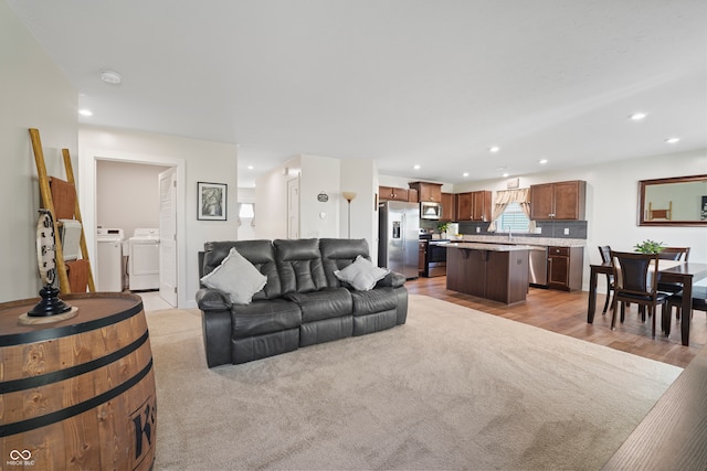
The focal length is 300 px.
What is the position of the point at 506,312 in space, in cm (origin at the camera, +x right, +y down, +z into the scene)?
(207, 105, 402)

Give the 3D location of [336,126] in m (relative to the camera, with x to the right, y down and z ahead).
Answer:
(-0.21, -1.36, 3.70)

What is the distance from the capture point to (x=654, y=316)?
124 inches

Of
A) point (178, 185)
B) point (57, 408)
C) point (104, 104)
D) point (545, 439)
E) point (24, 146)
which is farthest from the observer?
point (178, 185)

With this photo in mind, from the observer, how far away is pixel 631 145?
14.2 feet

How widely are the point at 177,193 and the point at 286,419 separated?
3.56 meters

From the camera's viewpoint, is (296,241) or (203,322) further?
(296,241)

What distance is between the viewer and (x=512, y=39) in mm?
1955

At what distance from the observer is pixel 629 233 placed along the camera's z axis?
5.20m

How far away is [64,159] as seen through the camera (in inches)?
94.5

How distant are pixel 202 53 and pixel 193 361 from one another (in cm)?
242

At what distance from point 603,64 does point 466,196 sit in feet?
18.2

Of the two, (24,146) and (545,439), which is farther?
(24,146)

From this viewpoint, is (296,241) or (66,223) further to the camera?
(296,241)

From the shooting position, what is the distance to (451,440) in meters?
1.59

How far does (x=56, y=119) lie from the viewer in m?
2.36

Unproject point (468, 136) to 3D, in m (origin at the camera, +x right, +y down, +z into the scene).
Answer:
(1.57, -1.35, 4.03)

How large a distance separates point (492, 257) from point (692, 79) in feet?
9.11

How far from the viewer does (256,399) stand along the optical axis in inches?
77.1

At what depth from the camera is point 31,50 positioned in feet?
6.44

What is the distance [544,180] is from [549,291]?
2458 millimetres

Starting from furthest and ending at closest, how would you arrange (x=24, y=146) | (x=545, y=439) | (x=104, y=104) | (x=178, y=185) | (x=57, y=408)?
(x=178, y=185), (x=104, y=104), (x=24, y=146), (x=545, y=439), (x=57, y=408)

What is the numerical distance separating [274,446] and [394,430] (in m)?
0.65
